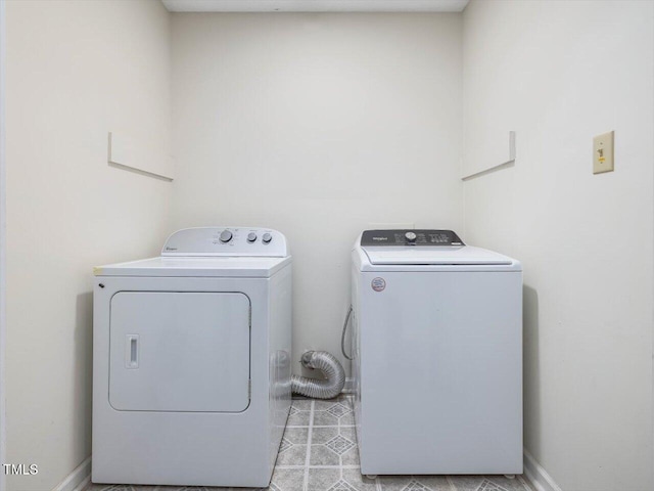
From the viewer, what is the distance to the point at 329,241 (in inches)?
83.5

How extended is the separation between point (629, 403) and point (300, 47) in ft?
7.19

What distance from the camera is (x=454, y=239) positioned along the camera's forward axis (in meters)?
1.86

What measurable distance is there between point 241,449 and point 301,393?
2.44 ft

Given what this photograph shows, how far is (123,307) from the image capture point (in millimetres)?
1276

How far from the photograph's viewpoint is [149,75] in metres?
1.85

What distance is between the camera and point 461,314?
1298 mm

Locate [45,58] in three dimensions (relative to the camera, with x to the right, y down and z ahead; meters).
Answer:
(-0.92, -0.61, 1.16)

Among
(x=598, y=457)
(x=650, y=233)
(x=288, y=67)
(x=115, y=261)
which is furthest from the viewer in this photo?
(x=288, y=67)

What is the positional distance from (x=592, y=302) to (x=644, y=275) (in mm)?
193

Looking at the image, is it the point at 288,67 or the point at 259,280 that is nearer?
the point at 259,280

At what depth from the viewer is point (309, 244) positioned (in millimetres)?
2119

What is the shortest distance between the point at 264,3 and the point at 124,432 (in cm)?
220

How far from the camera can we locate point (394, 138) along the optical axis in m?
2.11

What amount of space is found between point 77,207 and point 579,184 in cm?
173

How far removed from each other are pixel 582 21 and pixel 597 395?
3.73 ft

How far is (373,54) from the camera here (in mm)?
2107

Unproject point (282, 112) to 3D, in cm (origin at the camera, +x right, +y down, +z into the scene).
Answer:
(-27, -80, 211)

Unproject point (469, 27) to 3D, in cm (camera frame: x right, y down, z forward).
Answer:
(81, -124, 201)

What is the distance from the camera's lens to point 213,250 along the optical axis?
1859 millimetres

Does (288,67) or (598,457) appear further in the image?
(288,67)

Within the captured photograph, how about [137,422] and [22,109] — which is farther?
[137,422]

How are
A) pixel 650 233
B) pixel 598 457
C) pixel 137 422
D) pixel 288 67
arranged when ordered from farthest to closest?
pixel 288 67 > pixel 137 422 > pixel 598 457 > pixel 650 233
